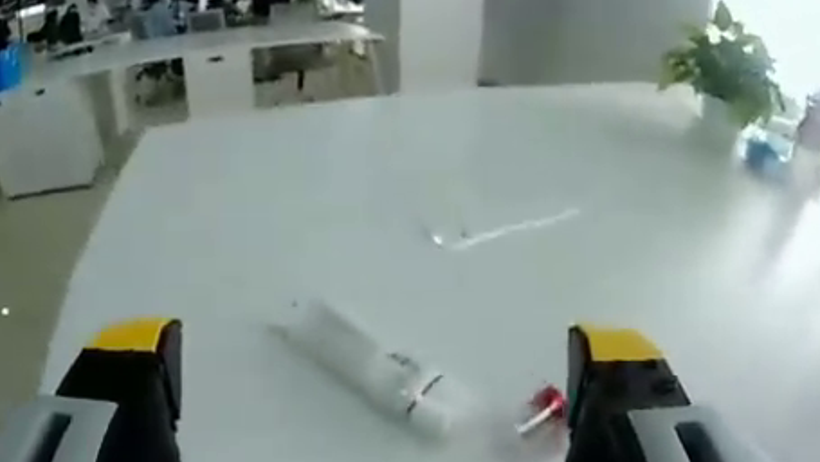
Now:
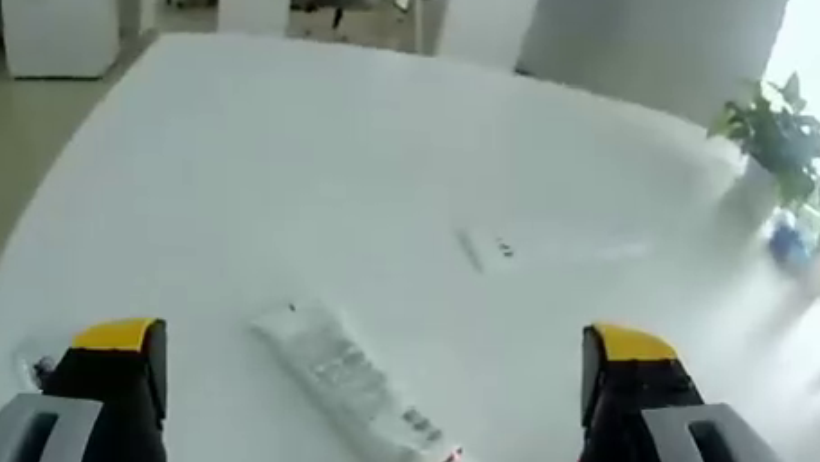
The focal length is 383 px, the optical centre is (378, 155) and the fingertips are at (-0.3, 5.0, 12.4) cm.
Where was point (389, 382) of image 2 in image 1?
[377, 336]
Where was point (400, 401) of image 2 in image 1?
[386, 347]
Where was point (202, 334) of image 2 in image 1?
[228, 339]
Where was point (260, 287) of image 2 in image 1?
[268, 298]
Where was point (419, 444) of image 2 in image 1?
[406, 375]
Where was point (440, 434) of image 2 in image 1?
[423, 365]
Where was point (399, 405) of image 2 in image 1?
[385, 349]
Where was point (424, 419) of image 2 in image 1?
[407, 357]
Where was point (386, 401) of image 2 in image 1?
[375, 348]
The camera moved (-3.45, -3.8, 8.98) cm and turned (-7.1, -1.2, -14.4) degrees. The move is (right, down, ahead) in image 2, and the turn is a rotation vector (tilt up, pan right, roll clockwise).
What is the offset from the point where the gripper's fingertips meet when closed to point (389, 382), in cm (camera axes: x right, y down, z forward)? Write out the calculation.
In image 1: (377, 336)
Lens distortion: too large to triangulate
Estimated depth ≈ 23.1 cm
Right of the camera ≈ 0.8 cm
Down from the camera ≈ 15.6 cm
From the fingertips = (right, down, depth) - fingertips = (0.8, 15.6, 23.1) - (-0.3, 5.0, 12.4) = (1.1, 10.6, 10.7) cm
Between the fingers? no
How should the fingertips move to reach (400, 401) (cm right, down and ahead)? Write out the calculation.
In image 1: (386, 347)
Lens distortion: too large to triangulate
Estimated depth ≈ 21.5 cm
Right of the camera ≈ 1.5 cm
Down from the camera ≈ 16.2 cm
From the fingertips = (right, down, depth) - fingertips = (1.5, 16.2, 21.5) - (-0.3, 5.0, 12.4) = (1.8, 11.2, 9.1) cm
Between the fingers? no
